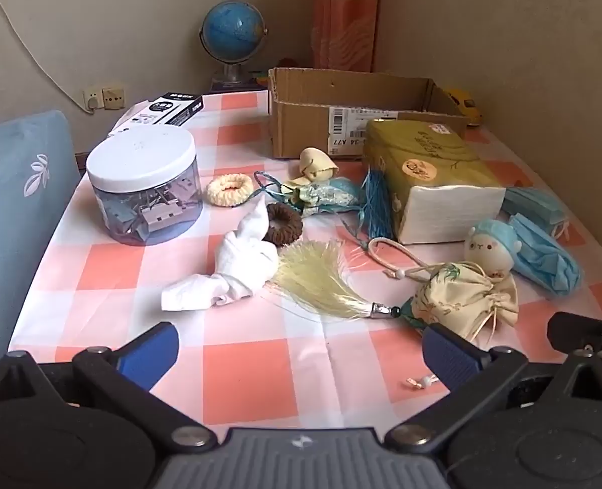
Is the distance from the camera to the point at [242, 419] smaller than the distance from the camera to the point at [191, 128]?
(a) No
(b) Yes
(b)
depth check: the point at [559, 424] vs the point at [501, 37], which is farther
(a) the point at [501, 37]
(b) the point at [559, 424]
(a)
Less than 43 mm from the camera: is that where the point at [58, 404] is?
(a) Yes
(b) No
(b)
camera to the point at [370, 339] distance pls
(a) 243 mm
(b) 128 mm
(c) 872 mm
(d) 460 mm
(a)
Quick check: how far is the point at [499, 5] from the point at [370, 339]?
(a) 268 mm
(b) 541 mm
(b)
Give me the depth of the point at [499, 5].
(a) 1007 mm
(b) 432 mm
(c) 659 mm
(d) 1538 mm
(b)
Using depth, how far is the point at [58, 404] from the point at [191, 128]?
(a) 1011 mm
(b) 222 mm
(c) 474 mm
(c)
